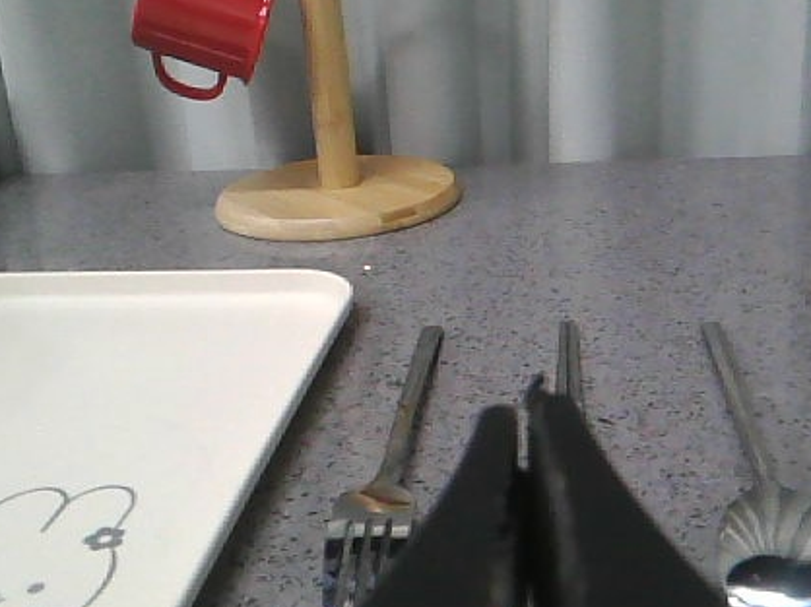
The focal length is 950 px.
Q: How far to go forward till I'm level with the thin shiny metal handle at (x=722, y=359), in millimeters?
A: I'd say 239 mm.
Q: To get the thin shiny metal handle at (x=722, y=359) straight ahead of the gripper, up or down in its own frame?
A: Move down.
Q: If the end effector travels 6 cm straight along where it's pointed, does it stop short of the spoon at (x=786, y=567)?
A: Yes
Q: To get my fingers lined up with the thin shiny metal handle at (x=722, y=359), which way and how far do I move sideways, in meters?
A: Probably 0.08 m to the right.
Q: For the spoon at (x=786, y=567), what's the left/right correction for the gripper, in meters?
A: Just about 0.07 m to the right.
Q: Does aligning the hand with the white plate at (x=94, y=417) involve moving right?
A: No
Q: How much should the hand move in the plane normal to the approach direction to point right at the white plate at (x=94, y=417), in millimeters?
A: It's 159 mm to the left and 126 mm down.
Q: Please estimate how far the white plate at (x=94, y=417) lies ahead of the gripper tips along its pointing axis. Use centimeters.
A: Roughly 21 cm.
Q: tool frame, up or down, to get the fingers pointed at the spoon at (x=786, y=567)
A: For pointing at the spoon at (x=786, y=567), the required vertical shift in the gripper's own frame is down.
